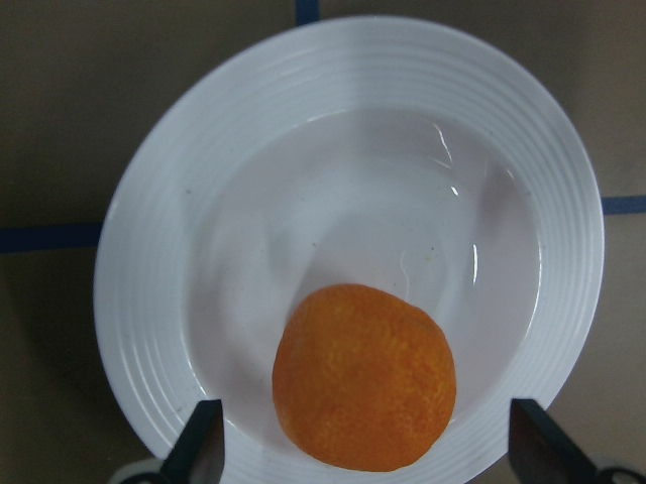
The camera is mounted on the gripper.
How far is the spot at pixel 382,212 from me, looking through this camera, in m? 0.216 m
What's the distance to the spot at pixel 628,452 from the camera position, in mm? 313 mm
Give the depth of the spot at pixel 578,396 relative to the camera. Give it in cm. 28.7 cm
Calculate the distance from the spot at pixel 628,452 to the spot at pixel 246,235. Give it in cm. 30.1 cm
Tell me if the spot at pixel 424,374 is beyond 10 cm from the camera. yes
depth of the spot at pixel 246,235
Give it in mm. 193 mm
